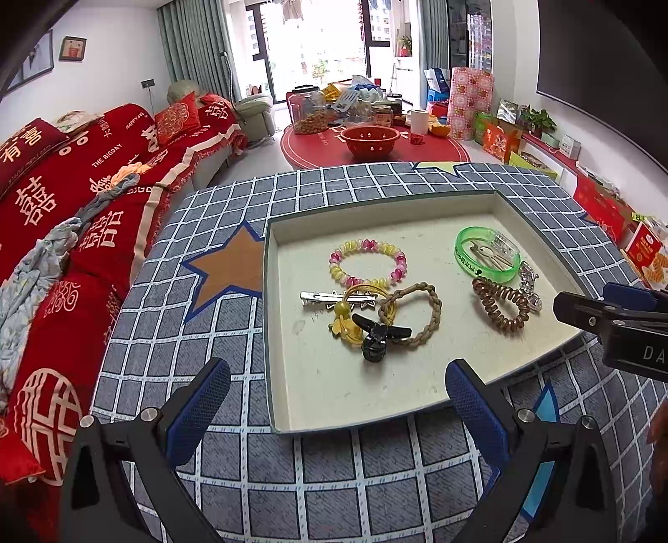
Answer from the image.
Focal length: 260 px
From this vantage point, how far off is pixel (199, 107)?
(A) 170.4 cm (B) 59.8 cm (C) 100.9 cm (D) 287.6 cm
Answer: A
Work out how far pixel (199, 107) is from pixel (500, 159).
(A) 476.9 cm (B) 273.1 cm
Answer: B
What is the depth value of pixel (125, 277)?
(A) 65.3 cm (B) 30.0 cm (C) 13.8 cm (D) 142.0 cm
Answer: A
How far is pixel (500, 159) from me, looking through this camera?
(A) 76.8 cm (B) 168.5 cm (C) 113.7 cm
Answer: B
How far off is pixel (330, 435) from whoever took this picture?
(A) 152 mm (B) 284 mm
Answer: A
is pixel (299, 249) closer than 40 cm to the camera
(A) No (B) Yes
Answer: B
